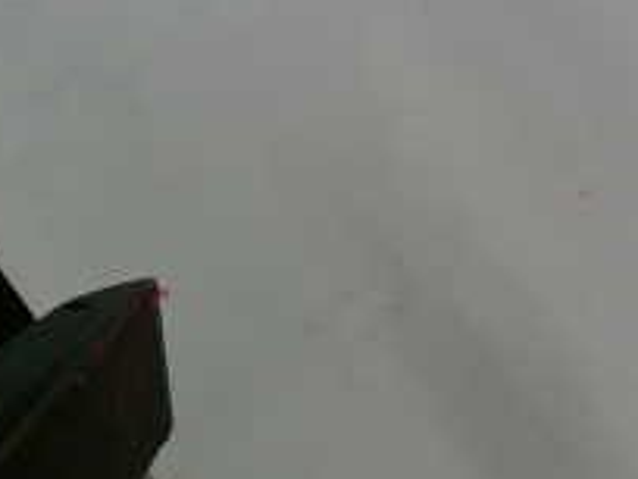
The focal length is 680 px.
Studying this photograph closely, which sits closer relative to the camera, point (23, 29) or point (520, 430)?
point (520, 430)

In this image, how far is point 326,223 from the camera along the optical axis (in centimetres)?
21.3

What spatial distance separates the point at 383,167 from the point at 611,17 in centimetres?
8.1

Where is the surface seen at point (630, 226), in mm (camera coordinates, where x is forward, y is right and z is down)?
(192, 93, -4)

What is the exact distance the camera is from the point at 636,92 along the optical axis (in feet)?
0.626

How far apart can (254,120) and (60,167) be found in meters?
0.065

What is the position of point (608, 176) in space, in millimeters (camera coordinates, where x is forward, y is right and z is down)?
(193, 86, -19)

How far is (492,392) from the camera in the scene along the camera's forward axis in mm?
203

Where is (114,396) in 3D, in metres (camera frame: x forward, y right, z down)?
(0.084, -0.024, 0.019)

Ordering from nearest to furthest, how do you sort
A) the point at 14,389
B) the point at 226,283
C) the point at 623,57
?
the point at 14,389 → the point at 623,57 → the point at 226,283

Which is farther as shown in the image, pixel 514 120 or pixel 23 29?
pixel 23 29

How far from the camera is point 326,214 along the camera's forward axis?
212 mm

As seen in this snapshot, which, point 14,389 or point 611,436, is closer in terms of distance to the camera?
point 14,389

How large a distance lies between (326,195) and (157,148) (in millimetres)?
56

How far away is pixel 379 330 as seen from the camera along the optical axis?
210 mm

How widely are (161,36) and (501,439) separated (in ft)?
0.536

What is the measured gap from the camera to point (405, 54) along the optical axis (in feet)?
0.674

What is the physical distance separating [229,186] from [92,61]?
2.31 inches

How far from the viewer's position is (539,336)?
7.84 inches

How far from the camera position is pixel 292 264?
8.48 inches

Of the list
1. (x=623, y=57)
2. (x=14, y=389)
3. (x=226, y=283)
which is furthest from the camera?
(x=226, y=283)

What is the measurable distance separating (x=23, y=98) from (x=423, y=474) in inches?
6.86

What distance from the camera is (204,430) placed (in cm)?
22.4
